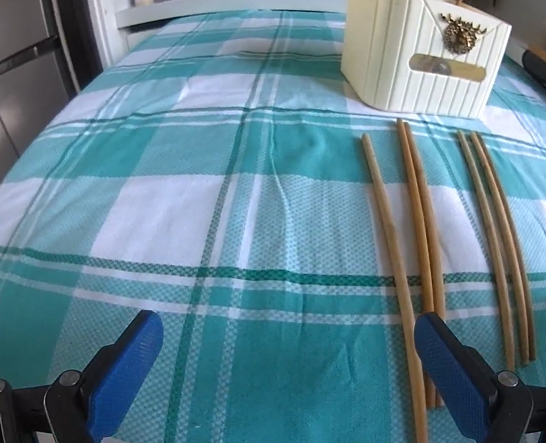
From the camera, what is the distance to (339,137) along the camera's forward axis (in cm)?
23.8

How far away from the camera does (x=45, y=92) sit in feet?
2.192

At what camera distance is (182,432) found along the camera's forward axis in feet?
0.339

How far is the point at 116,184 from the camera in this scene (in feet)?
0.679

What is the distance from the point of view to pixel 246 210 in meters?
0.186

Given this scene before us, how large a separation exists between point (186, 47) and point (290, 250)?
42.2 cm

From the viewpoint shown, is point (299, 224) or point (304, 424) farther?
point (299, 224)

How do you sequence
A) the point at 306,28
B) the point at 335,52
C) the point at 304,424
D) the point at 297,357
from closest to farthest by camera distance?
the point at 304,424
the point at 297,357
the point at 335,52
the point at 306,28

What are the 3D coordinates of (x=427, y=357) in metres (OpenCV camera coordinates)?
(0.055, 0.049, 0.090)

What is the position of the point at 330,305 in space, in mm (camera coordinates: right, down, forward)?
(28, 42, 145)

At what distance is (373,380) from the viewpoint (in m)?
0.118

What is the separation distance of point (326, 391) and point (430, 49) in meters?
0.279

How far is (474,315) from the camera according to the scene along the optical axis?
0.133m

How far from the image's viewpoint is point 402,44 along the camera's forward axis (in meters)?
0.214

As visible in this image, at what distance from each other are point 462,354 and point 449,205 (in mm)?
143

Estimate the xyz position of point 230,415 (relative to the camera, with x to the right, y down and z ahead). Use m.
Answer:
(-0.019, 0.083, 0.109)

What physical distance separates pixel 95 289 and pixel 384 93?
0.284 m

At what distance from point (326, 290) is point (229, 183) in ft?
0.322

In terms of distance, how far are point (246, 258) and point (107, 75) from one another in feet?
1.303

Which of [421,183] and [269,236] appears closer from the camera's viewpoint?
[269,236]

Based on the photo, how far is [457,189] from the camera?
0.199m

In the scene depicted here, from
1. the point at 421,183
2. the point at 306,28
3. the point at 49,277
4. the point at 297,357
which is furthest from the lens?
the point at 306,28

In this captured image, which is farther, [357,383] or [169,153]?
[169,153]
